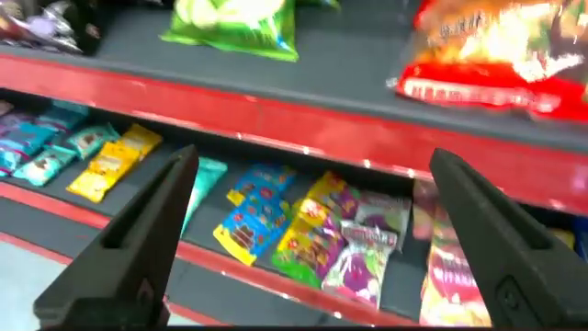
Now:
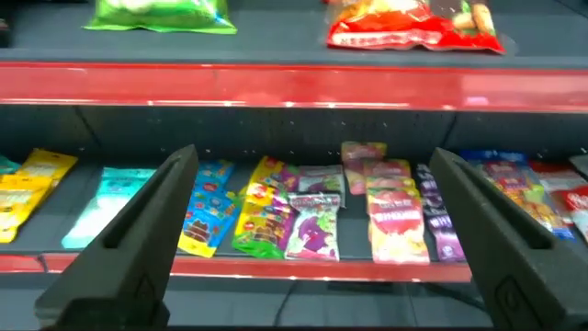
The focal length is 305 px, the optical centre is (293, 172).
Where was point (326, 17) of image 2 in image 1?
[404, 54]
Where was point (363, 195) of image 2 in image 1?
[426, 241]
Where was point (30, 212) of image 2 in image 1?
[117, 180]
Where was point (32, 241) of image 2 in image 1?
[112, 205]
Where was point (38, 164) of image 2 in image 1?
[133, 137]
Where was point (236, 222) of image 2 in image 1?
[282, 236]
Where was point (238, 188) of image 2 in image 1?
[293, 199]
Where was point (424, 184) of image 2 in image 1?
hidden
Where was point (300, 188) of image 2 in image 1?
[357, 217]
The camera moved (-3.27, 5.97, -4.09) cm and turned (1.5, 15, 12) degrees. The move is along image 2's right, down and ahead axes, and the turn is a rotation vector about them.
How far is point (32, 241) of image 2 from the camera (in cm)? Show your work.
Same point in image 1: (112, 205)
Lens distortion: small
With the camera's turn undone = (112, 205) rotated by (-1.5, -15, -12) degrees = (-5, 277)
Parallax in x = -5 − 32 = -37 px
Pixels from centre = -5 − 293 = -298 px
Depth = (focal length × move right − pixels from centre × move ahead) ÷ parallax = (305 × (-3.27) − (-298) × (-4.09)) ÷ (-37) = (-997.35 − 1218.82) ÷ (-37) = -2216.17 ÷ (-37) = 59.9 cm
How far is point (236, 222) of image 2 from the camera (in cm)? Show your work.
Same point in image 1: (282, 236)
Lens distortion: small
With the camera's turn undone = (282, 236) rotated by (-1.5, -15, -12) degrees = (215, 257)
Parallax in y = 257 − 222 = 35 px
Pixels from centre = 257 − 172 = 85 px
Depth = (focal length × move down − pixels from centre × move ahead) ÷ parallax = (305 × 5.97 − 85 × (-4.09)) ÷ 35 = (1820.85 − (-347.65)) ÷ 35 = 2168.5 ÷ 35 = 62.0 cm
